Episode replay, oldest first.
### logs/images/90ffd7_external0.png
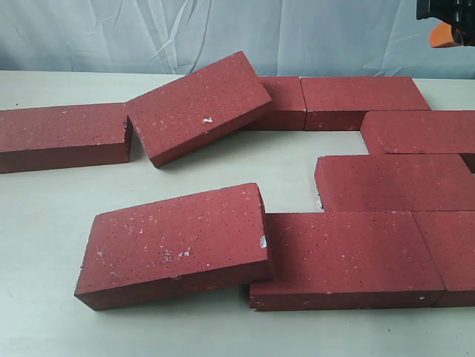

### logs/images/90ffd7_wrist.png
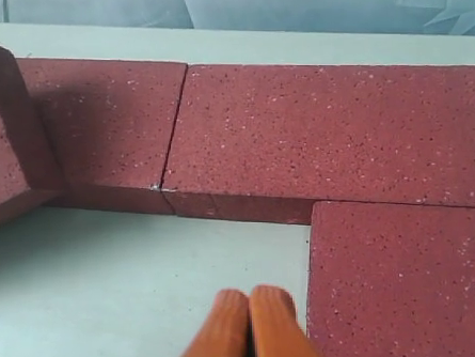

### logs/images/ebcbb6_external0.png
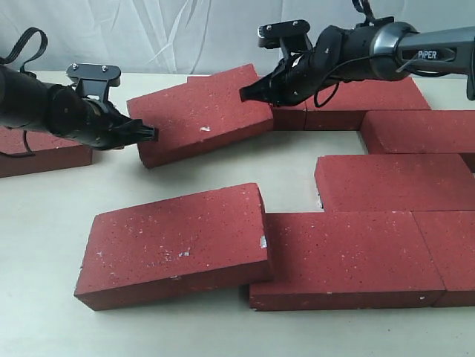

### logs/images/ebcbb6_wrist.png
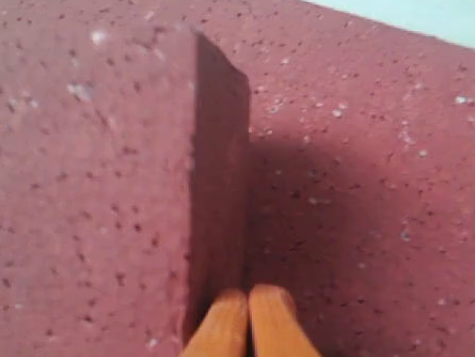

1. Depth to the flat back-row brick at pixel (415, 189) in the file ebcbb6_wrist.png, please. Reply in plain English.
Approximately 16.5 cm.
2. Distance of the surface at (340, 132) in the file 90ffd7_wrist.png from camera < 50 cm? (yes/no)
Yes
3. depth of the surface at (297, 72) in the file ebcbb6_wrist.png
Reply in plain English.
18.8 cm from the camera.
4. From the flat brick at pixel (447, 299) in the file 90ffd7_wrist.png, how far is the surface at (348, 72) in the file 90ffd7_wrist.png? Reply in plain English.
The distance is about 18.5 cm.
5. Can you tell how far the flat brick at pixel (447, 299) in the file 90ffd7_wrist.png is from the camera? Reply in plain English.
It's 31.6 cm away.
